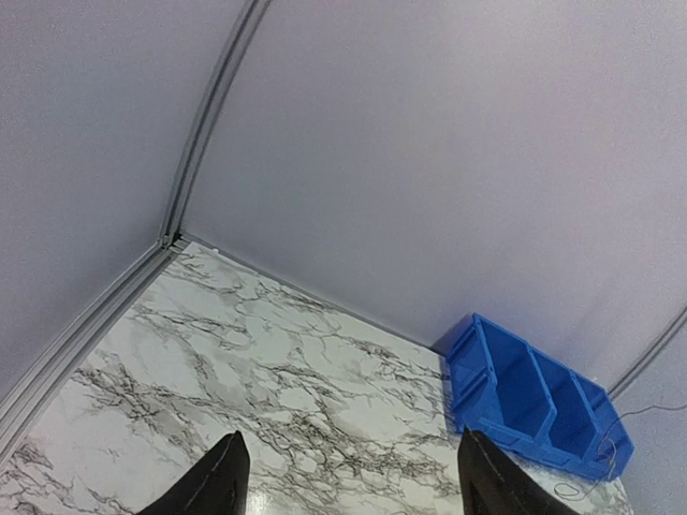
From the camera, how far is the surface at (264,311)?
57.6 cm

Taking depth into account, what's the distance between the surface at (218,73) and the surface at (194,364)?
44.4 cm

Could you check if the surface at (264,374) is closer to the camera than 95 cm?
Yes

